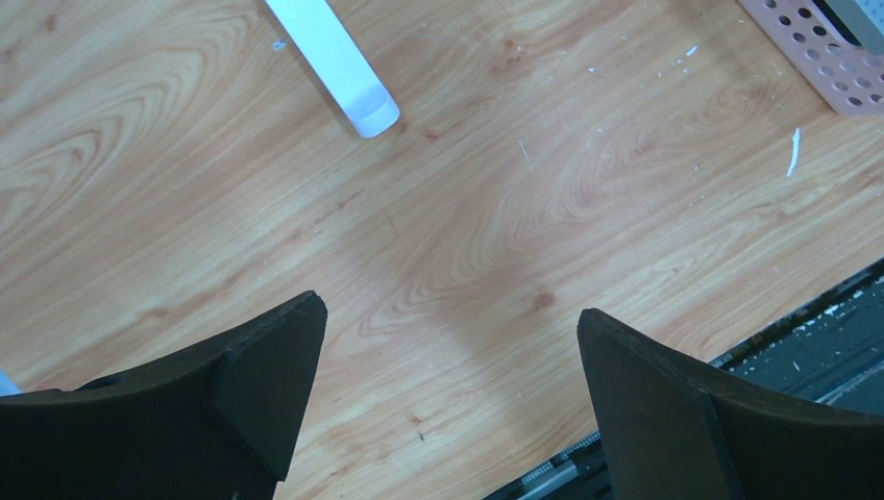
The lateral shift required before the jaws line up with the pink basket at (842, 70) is 24.3 cm to the right.
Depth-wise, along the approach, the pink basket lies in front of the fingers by 19.1 cm.
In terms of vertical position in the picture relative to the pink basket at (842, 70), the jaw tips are further down.
